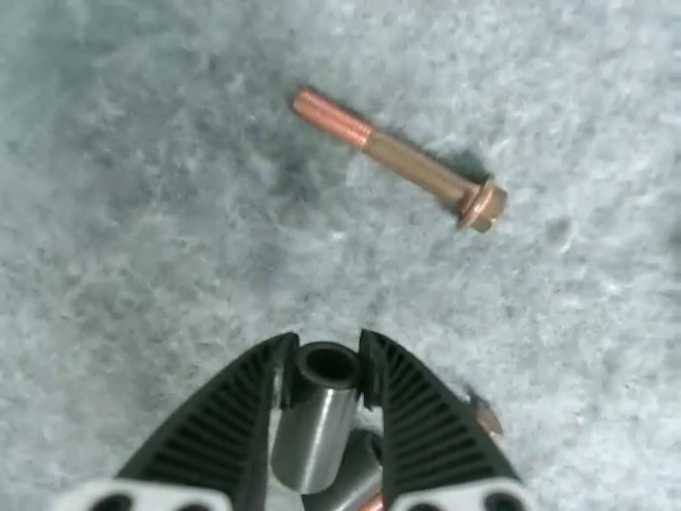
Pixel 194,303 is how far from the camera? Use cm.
17.2 cm

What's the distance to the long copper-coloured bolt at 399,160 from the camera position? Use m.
0.155 m

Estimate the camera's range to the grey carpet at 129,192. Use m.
0.167 m

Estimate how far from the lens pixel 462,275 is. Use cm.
16.3 cm

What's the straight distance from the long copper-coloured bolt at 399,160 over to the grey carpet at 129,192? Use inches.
3.7 in

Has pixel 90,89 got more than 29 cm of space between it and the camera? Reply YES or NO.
NO

